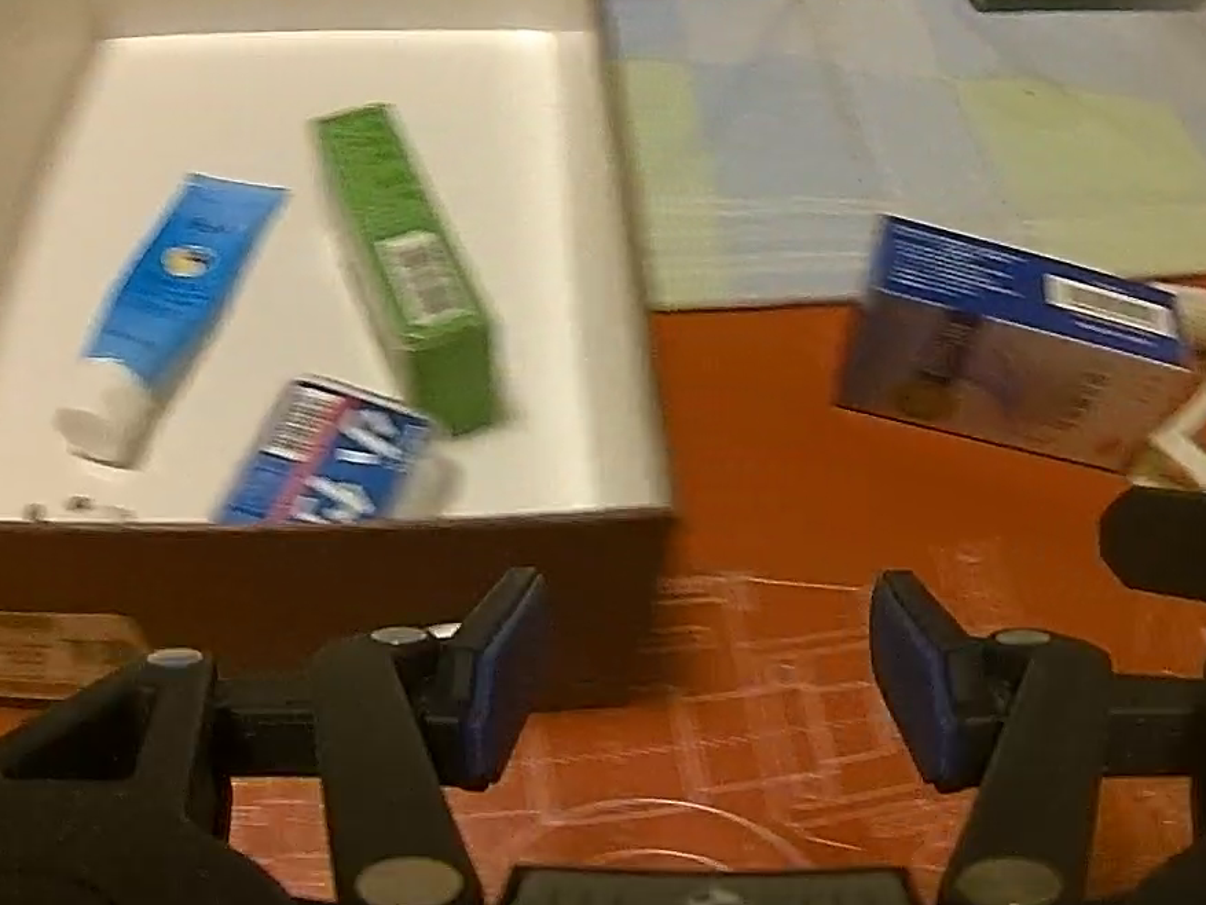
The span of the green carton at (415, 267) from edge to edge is 3.4 cm.
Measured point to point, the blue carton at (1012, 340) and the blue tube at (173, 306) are 31.5 cm apart.
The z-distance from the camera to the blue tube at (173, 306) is 35.2 cm.
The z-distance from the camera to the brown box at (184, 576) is 20.2 cm.
